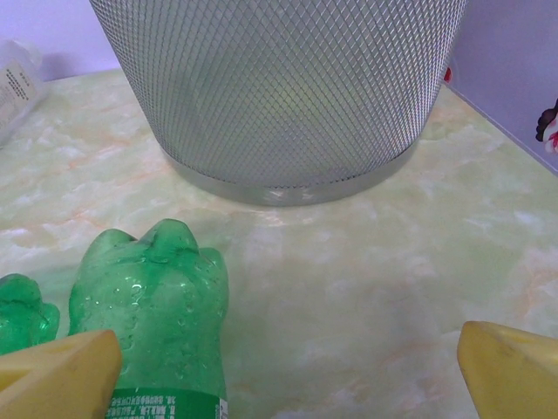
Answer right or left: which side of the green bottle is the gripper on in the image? right
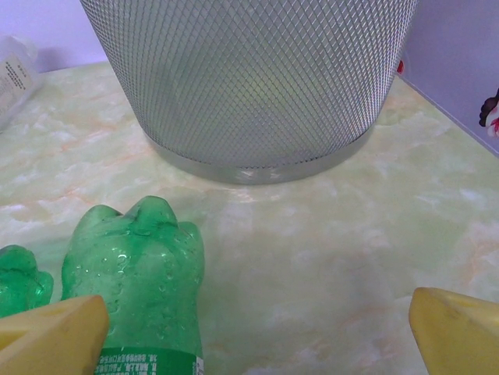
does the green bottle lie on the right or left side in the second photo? left
